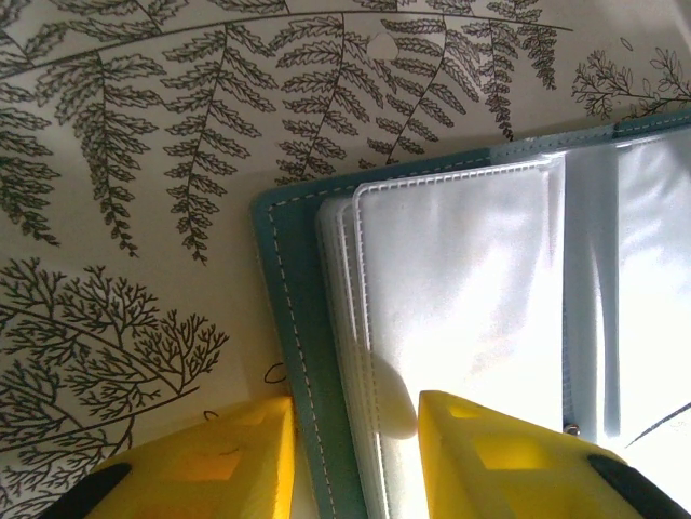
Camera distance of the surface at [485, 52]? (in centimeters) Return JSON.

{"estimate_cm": 10.2}

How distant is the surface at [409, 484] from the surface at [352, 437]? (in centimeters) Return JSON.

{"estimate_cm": 1.9}

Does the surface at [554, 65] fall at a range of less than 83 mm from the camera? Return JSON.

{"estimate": false}

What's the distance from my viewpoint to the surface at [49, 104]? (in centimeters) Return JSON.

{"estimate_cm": 7.1}

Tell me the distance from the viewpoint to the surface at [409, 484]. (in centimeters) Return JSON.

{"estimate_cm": 10.3}

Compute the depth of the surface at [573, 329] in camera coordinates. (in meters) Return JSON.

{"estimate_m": 0.121}

